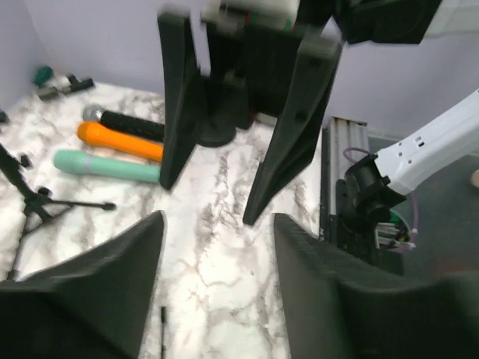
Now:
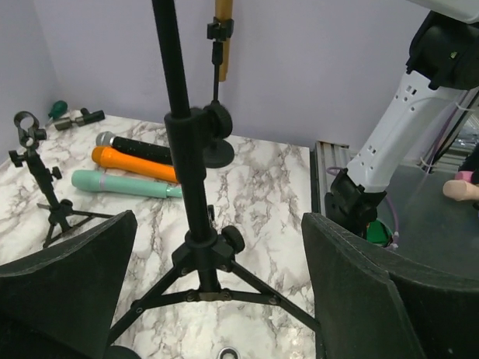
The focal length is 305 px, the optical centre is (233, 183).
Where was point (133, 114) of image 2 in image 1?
[127, 82]
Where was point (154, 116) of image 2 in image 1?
[150, 85]
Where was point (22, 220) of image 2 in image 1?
[1, 207]
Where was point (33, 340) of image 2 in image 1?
on the gripper
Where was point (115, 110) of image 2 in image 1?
[106, 78]
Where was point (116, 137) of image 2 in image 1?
[105, 112]
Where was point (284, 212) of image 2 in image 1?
[289, 202]
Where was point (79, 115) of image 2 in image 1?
[66, 84]
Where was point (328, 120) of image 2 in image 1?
[345, 94]
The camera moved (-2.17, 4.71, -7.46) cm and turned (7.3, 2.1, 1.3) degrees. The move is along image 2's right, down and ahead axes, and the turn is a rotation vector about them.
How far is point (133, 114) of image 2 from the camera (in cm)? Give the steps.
Match in image 1: (127, 82)
Lens distortion: small
With the camera's turn undone = (127, 82) rotated by (-7.3, -2.1, -1.3) degrees = (116, 125)
Parallax in x = 116 − 133 = -17 px
Pixels from centre = 116 − 233 = -117 px
Depth = (focal length × move right − pixels from centre × move ahead) ÷ parallax = (305 × (-2.17) − (-117) × (-7.46)) ÷ (-17) = (-661.85 − 872.82) ÷ (-17) = -1534.67 ÷ (-17) = 90.3 cm
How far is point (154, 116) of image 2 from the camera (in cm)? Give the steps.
Match in image 1: (150, 85)
Lens distortion: small
With the camera's turn undone = (150, 85) rotated by (-7.3, -2.1, -1.3) degrees = (139, 128)
Parallax in x = 139 − 154 = -15 px
Pixels from centre = 139 − 233 = -94 px
Depth = (focal length × move right − pixels from centre × move ahead) ÷ parallax = (305 × (-2.17) − (-94) × (-7.46)) ÷ (-15) = (-661.85 − 701.24) ÷ (-15) = -1363.09 ÷ (-15) = 90.9 cm
